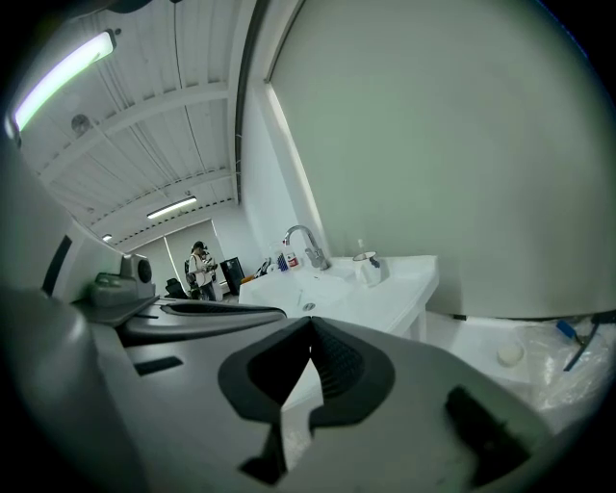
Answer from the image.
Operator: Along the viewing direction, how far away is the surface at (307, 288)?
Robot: About 834 mm
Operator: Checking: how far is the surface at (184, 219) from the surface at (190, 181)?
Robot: About 1478 mm
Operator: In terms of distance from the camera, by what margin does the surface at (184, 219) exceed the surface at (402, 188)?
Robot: About 2825 mm
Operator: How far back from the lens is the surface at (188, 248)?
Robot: About 3355 mm
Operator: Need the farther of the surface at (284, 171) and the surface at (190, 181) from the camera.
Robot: The surface at (190, 181)
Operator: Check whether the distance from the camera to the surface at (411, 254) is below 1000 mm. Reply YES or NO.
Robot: YES
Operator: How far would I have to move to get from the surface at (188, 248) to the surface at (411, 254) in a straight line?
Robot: About 4745 mm
